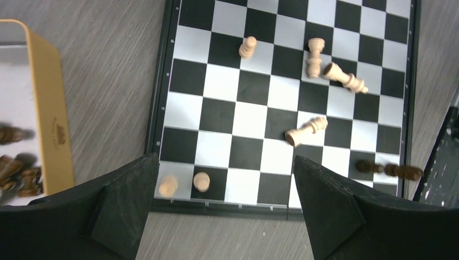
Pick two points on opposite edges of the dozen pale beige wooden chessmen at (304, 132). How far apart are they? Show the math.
Actual size ~ 4.9 cm
Edge pixels: (287, 141), (327, 121)
Apparent size = sqrt((327 - 287)**2 + (141 - 121)**2) = 45 px
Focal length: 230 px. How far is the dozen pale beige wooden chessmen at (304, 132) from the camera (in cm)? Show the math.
Distance = focal length * actual size / apparent size = 230 * 4.9 / 45 = 25.0 cm
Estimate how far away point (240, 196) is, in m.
0.25
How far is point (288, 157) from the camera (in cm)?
26.0
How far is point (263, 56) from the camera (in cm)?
26.0
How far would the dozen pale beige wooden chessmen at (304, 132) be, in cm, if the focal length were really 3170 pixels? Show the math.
Distance = focal length * actual size / apparent size = 3170 * 4.9 / 45 = 345.2 cm
